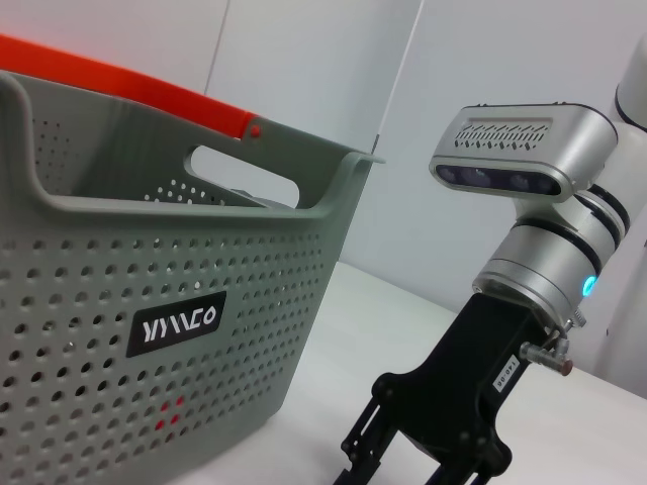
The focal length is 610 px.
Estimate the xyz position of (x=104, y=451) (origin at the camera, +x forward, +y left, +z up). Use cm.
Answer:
(26.7, 9.1, -8.8)

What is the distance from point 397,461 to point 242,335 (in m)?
0.17

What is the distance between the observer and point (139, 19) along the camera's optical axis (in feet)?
1.70

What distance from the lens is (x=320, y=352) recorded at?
1.908 feet

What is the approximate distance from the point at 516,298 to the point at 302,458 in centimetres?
17.1

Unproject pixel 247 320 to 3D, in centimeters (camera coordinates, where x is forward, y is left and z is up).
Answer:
(32.7, 3.7, -3.9)

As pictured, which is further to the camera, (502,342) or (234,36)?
(234,36)

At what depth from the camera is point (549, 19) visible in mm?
840

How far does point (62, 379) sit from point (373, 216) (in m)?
0.75

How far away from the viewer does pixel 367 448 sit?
1.128 ft

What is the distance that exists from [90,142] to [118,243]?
30.3 centimetres

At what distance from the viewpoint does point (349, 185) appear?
361 millimetres

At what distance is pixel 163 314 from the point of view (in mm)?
264

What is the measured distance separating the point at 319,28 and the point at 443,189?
1.008 ft

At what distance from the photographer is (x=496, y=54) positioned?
87.0cm

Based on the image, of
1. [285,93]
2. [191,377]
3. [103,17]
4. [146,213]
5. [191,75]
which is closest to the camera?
[146,213]

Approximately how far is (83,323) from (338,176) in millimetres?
170

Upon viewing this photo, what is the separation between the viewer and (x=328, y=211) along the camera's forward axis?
1.124 feet

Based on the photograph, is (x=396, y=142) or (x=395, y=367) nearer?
(x=395, y=367)

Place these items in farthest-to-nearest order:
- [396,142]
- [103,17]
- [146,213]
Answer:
[396,142], [103,17], [146,213]

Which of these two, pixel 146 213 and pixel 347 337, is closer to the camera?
pixel 146 213

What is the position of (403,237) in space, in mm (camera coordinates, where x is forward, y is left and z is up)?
(936, -131, 13)

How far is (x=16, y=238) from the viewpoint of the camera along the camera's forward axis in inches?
7.71
